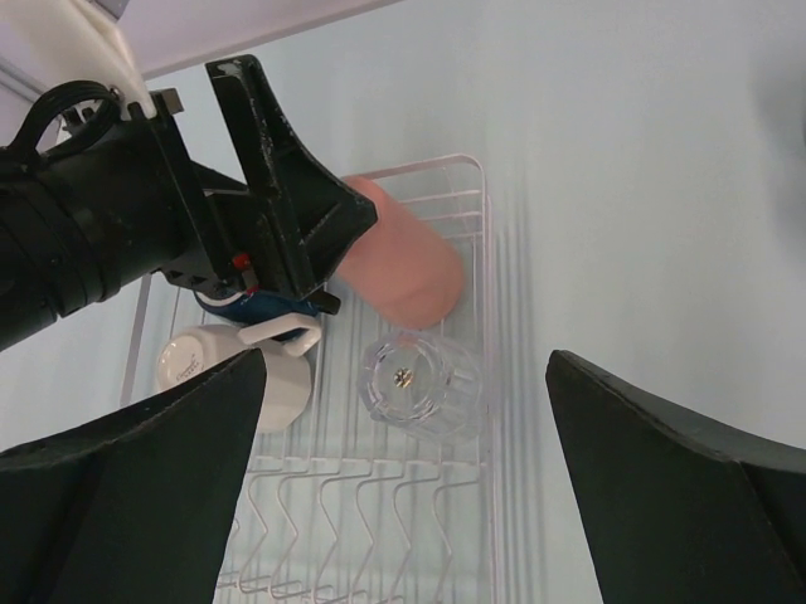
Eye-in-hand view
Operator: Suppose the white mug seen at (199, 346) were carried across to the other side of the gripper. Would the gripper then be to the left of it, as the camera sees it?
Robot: yes
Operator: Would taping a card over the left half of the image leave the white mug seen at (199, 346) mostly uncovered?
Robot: no
